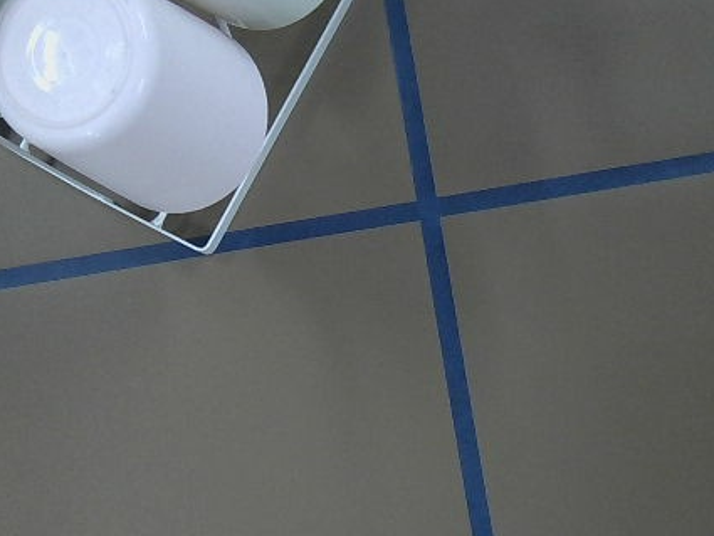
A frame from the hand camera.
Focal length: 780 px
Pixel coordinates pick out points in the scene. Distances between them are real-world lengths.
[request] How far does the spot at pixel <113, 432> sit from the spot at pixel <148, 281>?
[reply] 7.7 cm
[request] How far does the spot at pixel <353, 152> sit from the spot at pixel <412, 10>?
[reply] 7.7 cm
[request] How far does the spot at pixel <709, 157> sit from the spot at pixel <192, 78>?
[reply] 26.2 cm
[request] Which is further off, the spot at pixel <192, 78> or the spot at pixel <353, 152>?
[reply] the spot at pixel <353, 152>
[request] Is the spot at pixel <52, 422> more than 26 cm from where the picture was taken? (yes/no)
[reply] yes
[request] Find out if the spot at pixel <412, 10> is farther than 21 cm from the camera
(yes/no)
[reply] yes
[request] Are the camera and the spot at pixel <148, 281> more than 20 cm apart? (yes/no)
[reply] yes
